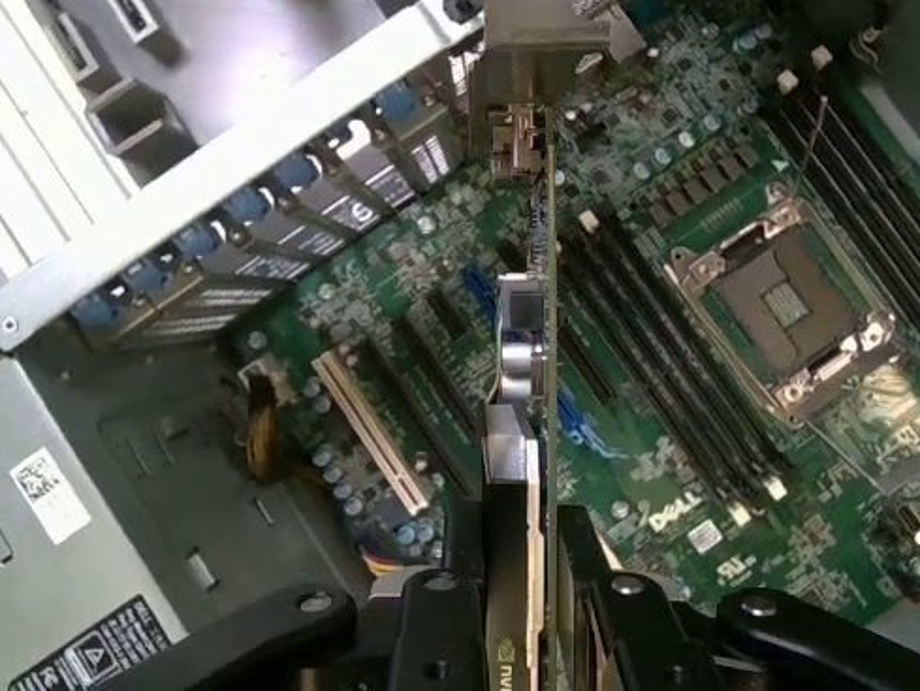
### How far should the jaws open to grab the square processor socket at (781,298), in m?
About 0.05 metres

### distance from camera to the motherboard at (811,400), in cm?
About 34 centimetres

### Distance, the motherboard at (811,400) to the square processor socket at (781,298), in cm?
About 5 centimetres

